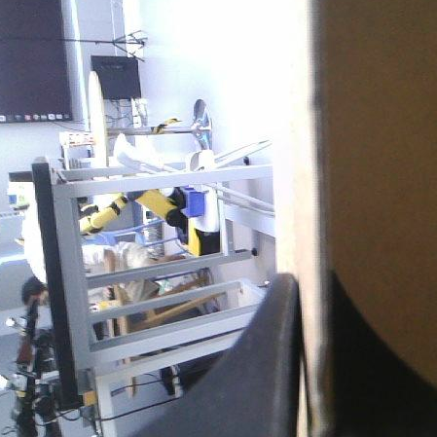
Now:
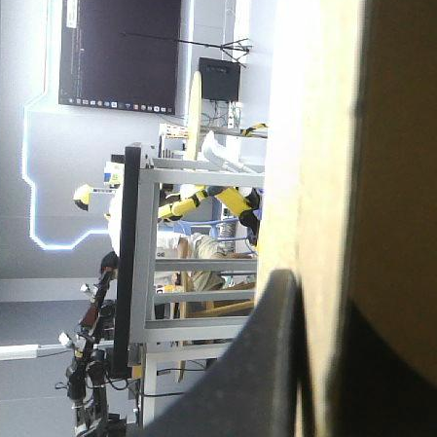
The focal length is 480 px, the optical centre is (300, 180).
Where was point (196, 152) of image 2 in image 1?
[106, 157]
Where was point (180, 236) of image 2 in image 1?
[104, 249]
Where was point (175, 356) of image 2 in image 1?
[127, 373]
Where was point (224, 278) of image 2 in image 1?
[159, 283]
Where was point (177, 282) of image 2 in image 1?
[111, 297]
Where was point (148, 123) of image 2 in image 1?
[45, 133]
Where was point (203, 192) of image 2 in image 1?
[123, 198]
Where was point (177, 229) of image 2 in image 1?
[100, 241]
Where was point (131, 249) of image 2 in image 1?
[59, 271]
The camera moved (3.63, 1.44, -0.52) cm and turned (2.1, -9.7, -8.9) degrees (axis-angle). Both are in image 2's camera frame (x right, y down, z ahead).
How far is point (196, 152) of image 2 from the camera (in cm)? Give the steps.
Same point in image 1: (106, 157)
Lens distortion: small
With the camera's turn undone = (106, 157) rotated by (-2.1, 9.7, 8.9) degrees = (199, 153)
Parallax in x = 199 - 196 = 3 px, too small to triangulate
Depth ~ 299.1 cm
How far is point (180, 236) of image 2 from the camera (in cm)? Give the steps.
Same point in image 1: (104, 249)
Lens distortion: small
With the camera's turn undone = (104, 249) rotated by (-2.1, 9.7, 8.9) degrees = (183, 239)
Parallax in x = 183 - 180 = 3 px, too small to triangulate
Depth ~ 345.3 cm
